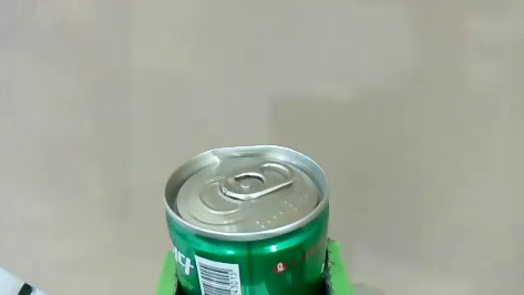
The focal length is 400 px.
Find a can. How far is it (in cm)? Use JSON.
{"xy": [245, 207], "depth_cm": 11.3}
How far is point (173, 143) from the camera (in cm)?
24.5
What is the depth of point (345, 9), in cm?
18.6
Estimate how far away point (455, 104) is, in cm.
18.6
